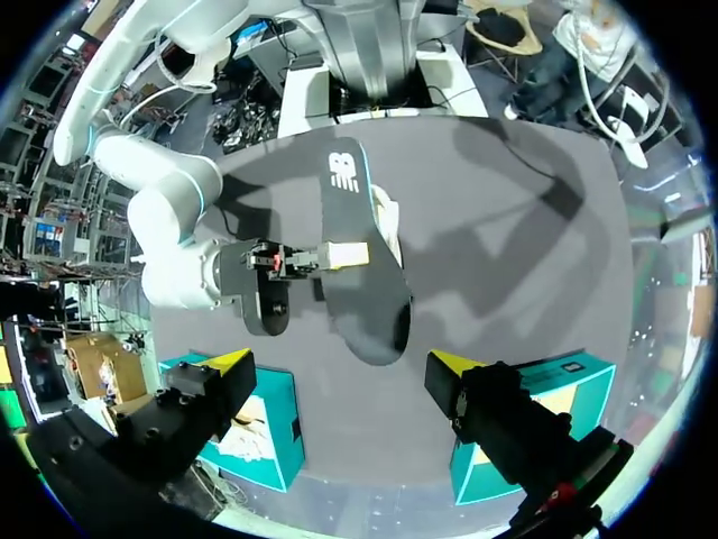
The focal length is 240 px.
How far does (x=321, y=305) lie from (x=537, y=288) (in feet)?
1.630

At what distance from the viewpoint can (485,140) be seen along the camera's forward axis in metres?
0.450

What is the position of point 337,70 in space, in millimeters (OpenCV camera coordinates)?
(-50, -743, 661)

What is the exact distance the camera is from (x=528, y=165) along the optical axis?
423 millimetres

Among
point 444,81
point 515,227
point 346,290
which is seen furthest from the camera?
point 444,81

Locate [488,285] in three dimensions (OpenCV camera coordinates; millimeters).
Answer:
(290, 36, 439)

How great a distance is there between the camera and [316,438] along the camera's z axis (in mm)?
493

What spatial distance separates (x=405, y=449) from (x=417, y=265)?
450mm

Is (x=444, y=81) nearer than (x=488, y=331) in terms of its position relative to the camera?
No

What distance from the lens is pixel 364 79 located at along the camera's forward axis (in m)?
0.635

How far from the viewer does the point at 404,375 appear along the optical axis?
46.5cm

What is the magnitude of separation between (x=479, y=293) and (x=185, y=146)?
2561 millimetres

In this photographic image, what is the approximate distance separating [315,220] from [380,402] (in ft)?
1.436

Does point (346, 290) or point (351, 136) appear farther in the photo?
point (351, 136)

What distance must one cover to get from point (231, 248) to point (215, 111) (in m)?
2.302

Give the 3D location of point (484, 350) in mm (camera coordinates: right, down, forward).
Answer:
(287, 177, 432)

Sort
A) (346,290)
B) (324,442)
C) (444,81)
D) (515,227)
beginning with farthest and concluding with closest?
(444,81) → (324,442) → (515,227) → (346,290)

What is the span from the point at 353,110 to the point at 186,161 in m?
0.847

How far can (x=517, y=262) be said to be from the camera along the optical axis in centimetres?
42.6

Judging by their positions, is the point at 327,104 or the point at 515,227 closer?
the point at 515,227

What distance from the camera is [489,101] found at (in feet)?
3.768

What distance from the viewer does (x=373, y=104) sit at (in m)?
0.784

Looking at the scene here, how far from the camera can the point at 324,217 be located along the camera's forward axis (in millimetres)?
263
